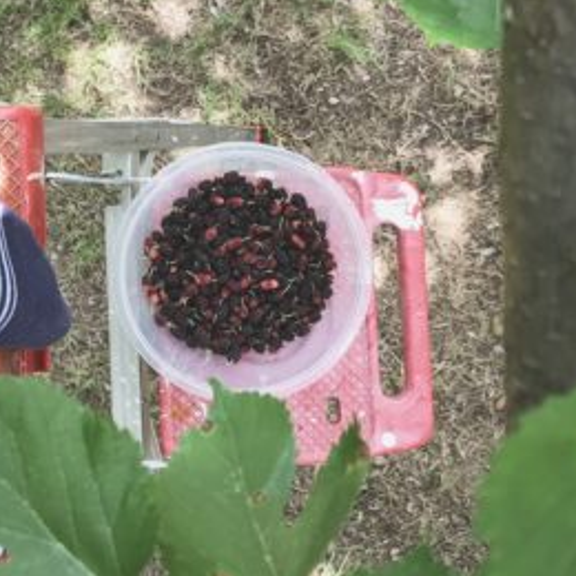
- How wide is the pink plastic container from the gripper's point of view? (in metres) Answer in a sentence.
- That'd be about 0.17 metres.
